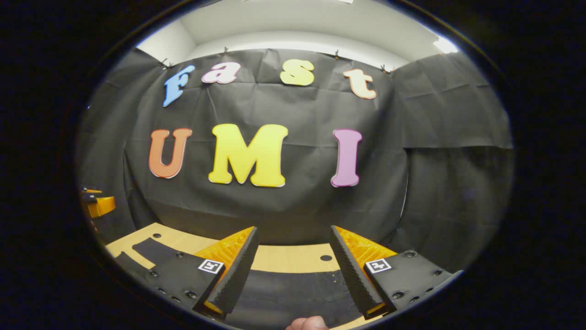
> Need to know if point [405, 109] is further from the camera than point [184, 246].
Yes
> what's the real distance point [336, 129] to point [187, 107]
79.5 centimetres
> Estimate the distance from the camera to point [336, 129].
68.6 centimetres
> what is distance of point [187, 107] to the camera
55.8 centimetres
> in the picture how much farther away point [335, 119] is than point [218, 153]
9.7 centimetres
